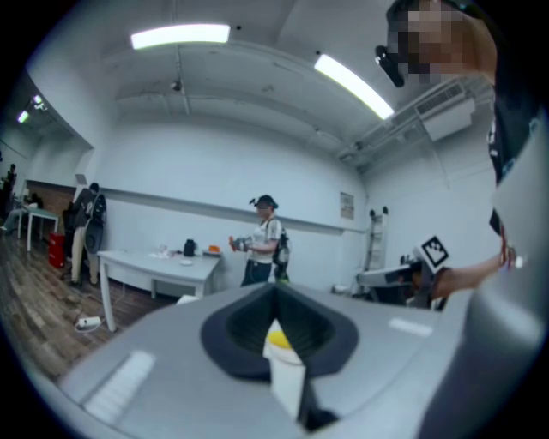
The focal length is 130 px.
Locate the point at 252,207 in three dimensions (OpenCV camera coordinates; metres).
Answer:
(-0.343, -0.186, 1.916)

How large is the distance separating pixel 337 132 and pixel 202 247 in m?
3.121

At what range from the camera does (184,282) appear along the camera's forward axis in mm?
754

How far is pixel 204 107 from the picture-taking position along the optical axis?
1676 millimetres

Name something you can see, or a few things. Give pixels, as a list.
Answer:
- corn (277, 339)

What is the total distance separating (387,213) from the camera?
2.203 meters

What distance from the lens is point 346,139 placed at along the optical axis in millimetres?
2202

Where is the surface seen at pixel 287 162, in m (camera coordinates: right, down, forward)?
(0.220, -1.023, 2.204)

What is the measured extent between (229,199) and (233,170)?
0.476 meters

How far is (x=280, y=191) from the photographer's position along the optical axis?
2.094 metres

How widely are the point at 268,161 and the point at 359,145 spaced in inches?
67.49

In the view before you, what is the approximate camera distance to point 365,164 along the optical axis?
271.5cm

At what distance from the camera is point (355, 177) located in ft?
9.127

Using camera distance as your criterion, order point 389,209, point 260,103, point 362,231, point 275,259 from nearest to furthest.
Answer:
point 275,259 → point 260,103 → point 389,209 → point 362,231

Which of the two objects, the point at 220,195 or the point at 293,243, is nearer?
the point at 220,195

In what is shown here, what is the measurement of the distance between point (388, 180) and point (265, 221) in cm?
286.4

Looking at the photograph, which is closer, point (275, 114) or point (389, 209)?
point (275, 114)

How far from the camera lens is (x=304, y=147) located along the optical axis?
237.4 centimetres
